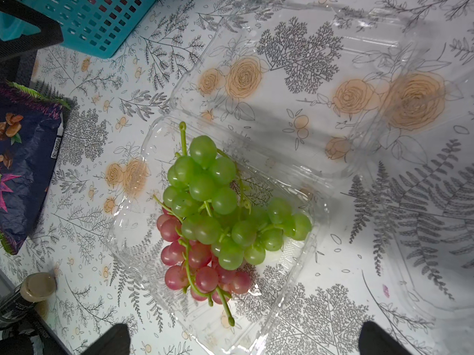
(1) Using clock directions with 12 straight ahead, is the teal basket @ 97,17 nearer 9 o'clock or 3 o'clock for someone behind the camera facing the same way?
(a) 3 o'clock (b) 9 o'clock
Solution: (b) 9 o'clock
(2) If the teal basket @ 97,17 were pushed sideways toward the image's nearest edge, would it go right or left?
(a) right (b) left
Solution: (b) left
